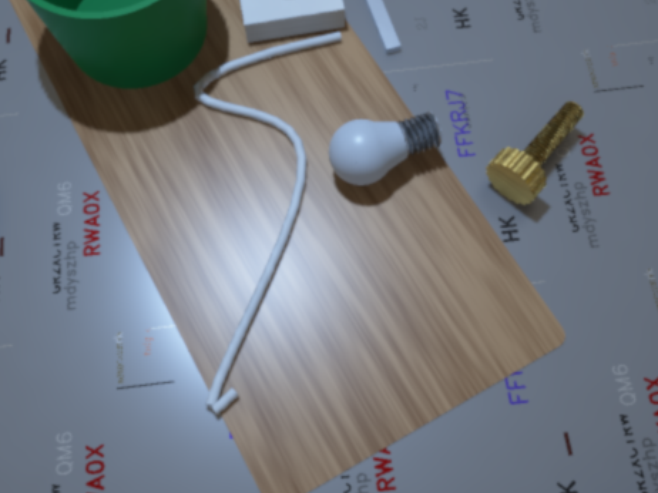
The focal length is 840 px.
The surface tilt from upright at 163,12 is 6 deg.
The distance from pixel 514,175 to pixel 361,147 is 0.102 m.
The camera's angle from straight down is 22 deg.
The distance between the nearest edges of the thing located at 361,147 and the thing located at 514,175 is 0.034 m.
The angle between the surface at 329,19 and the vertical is 1 deg.
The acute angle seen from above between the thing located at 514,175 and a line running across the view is 49 deg.
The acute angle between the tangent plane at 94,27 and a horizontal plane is 84 deg.
